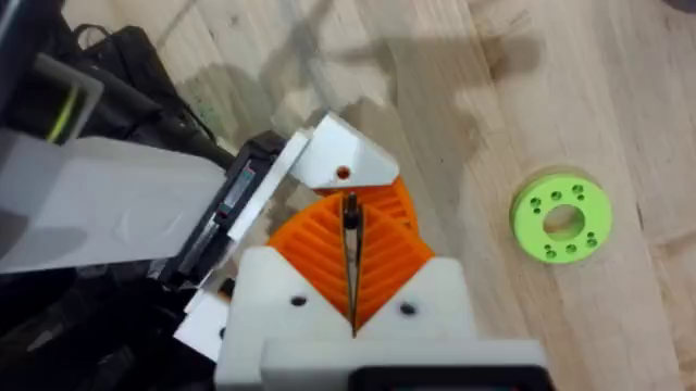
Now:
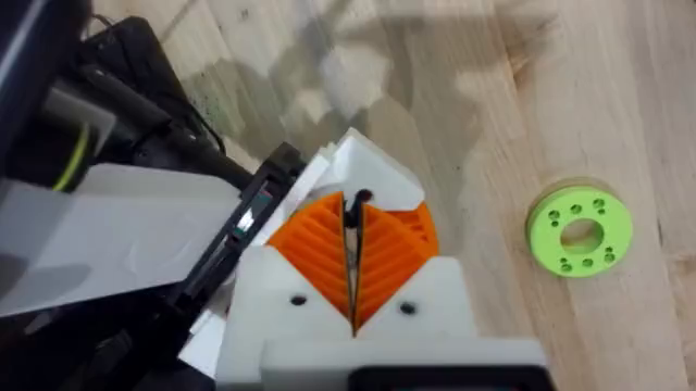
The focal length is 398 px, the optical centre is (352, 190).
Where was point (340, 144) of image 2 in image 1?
[319, 125]
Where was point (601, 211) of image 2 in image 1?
[581, 197]
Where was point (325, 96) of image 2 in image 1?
[313, 95]
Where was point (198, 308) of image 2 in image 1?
[191, 289]
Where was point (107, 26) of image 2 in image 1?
[105, 36]
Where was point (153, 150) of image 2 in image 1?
[146, 136]
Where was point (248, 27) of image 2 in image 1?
[238, 32]
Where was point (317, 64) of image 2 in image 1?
[303, 63]
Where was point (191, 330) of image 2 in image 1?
[186, 310]
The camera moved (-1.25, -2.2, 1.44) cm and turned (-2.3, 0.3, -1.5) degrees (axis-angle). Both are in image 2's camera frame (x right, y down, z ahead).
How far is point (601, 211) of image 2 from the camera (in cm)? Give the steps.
Match in image 1: (581, 197)
Lens distortion: small
Corrected for the turn = (581, 197) rotated by (2.3, -0.3, 1.5) degrees = (578, 187)
Disparity in y = 187 − 211 = -24 px
Pixels from centre = 187 − 190 = -3 px
Depth = (focal length × move down − pixels from centre × move ahead) ÷ disparity = (398 × (-2.2) − (-3) × 1.44) ÷ (-24) = (-875.6 − (-4.32)) ÷ (-24) = -871.28 ÷ (-24) = 36.3 cm
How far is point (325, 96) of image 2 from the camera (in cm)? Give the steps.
Match in image 1: (313, 95)
Lens distortion: small
Corrected for the turn = (313, 95) rotated by (2.3, -0.3, 1.5) degrees = (313, 77)
Disparity in y = 77 − 96 = -19 px
Pixels from centre = 77 − 190 = -113 px
Depth = (focal length × move down − pixels from centre × move ahead) ÷ disparity = (398 × (-2.2) − (-113) × 1.44) ÷ (-19) = (-875.6 − (-162.72)) ÷ (-19) = -712.88 ÷ (-19) = 37.5 cm
